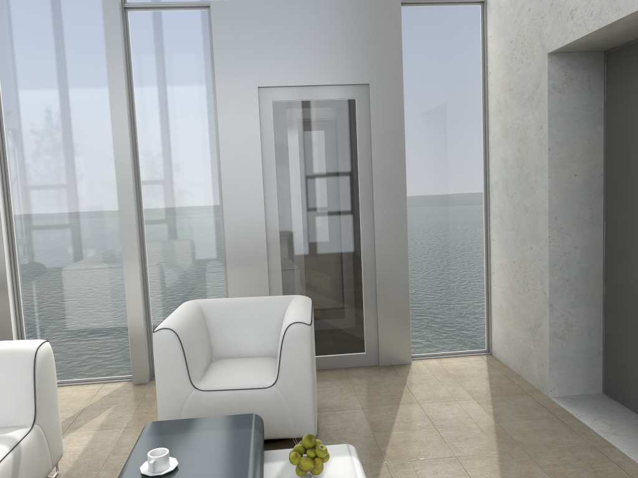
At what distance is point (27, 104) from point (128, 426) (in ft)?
7.68

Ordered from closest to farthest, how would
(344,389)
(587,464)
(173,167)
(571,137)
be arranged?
(587,464), (571,137), (344,389), (173,167)

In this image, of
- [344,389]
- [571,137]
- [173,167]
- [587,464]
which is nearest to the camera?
[587,464]

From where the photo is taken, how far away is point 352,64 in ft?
13.0

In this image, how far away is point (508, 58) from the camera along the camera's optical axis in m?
3.77

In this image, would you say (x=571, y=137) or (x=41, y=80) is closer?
(x=571, y=137)

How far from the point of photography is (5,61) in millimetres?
3858

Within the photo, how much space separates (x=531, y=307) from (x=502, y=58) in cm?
173

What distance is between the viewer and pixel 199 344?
3.08 m

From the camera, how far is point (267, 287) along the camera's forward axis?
13.3ft

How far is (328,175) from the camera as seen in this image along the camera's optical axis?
405 cm

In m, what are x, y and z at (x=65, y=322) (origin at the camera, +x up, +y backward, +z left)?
(-0.61, -4.06, 1.86)

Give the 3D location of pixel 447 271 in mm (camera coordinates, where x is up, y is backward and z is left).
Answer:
(-249, -4288, -999)

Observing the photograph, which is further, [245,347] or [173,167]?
[173,167]

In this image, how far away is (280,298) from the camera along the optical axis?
340cm

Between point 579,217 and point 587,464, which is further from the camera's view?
point 579,217

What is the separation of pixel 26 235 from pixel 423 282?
295cm

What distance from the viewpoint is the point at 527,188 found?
3603mm

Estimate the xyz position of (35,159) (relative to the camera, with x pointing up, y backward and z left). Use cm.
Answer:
(57, -393, 202)

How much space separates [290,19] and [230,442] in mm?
2917

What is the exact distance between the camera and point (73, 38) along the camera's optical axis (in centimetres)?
388

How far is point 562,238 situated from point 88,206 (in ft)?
10.6

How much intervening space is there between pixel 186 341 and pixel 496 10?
309 cm
